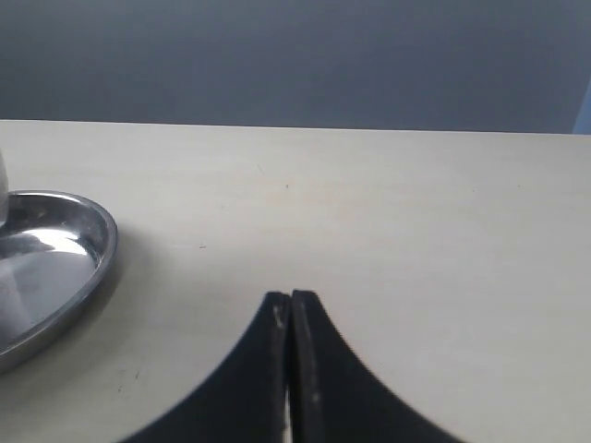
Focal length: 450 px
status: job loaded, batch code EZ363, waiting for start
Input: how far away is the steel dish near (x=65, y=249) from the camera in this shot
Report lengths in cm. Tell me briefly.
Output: Estimated at 40 cm.
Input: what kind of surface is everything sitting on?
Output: a pale, plain tabletop
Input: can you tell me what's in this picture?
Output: a mostly empty pale table with part of a shiny metal dish on the left, a bit of something white at the left edge, and dark gripper fingers poking in from the bottom.
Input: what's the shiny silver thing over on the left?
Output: a round metal dish
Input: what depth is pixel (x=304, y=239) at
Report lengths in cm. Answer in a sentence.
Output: The camera is 42 cm from pixel (x=304, y=239).
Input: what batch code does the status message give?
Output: EZ363
